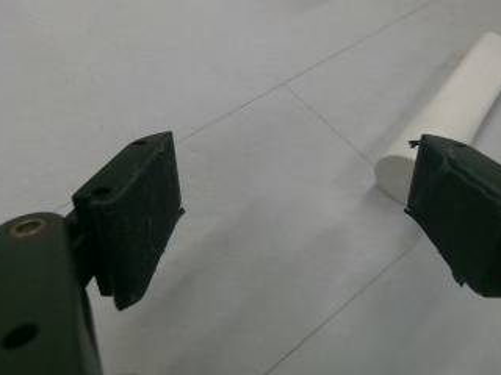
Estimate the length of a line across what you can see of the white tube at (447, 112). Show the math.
Physical size ≈ 1.9 cm
Endpoints: (432, 100), (473, 134)
Apparent size = √((473 - 432)² + (134 - 100)²) = 53 px
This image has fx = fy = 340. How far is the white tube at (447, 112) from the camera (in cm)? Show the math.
Distance from the camera = focal length · physical size / apparent size = 340 · 1.9 / 53 = 12.2 cm
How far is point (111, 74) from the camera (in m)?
0.170
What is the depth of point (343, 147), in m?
0.144
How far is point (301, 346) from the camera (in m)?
0.106
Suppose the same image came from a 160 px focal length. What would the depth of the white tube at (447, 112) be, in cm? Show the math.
Distance from the camera = focal length · physical size / apparent size = 160 · 1.9 / 53 = 5.7 cm
